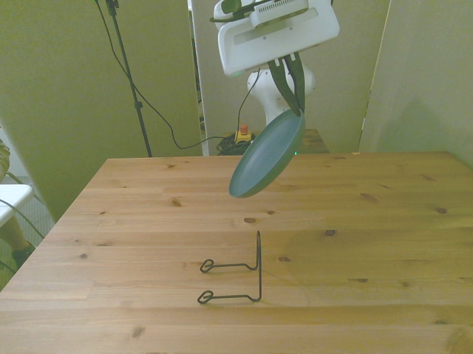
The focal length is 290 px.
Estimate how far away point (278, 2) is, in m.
0.443
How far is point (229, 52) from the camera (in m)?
0.459
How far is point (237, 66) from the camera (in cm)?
46.5
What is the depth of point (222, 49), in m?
0.455
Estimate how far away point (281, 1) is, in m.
0.445
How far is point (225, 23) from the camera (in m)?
0.445
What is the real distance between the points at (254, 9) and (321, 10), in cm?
10.6
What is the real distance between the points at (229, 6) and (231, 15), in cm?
1.4
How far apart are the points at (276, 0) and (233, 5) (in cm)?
6.6
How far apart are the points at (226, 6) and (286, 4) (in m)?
0.100
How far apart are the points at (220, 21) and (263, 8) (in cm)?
6.9
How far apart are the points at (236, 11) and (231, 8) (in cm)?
0.8
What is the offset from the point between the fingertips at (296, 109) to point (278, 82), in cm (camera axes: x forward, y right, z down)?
-1.1, -3.2, -4.2
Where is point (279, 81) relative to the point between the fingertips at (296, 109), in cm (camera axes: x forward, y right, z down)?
-1.9, -3.2, -4.2
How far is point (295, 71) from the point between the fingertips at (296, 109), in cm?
6.3
